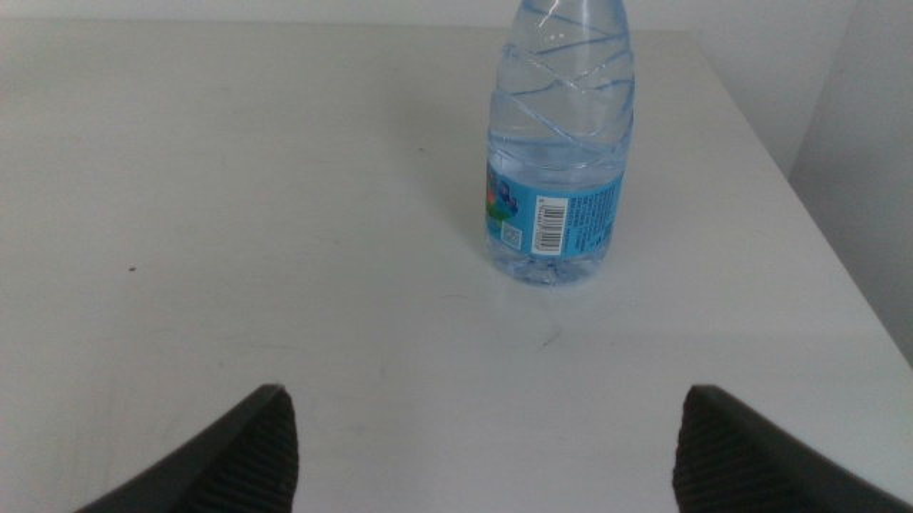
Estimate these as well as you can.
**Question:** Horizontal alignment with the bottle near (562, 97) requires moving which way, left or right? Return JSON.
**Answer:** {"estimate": "right"}

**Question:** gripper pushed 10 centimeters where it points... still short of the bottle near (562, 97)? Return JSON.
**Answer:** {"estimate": true}

